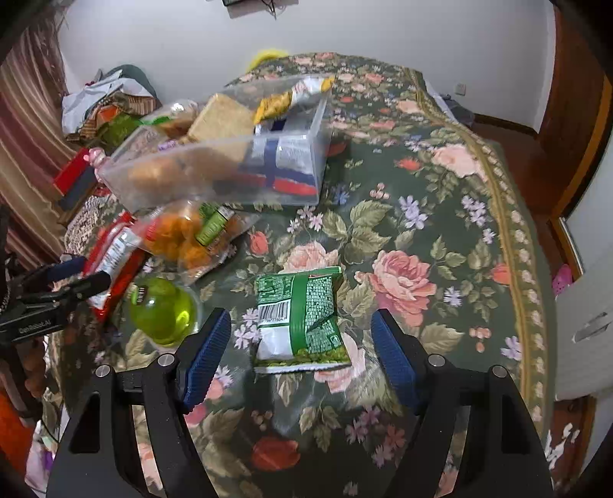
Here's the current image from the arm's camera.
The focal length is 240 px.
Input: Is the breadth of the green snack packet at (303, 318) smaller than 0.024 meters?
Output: No.
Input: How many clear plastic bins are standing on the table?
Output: There is one clear plastic bin on the table.
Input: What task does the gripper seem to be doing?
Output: Picking up a packet
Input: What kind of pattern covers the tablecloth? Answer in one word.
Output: Floral
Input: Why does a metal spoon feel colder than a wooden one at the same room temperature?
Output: Metal conducts heat away from your hand faster than wood does.
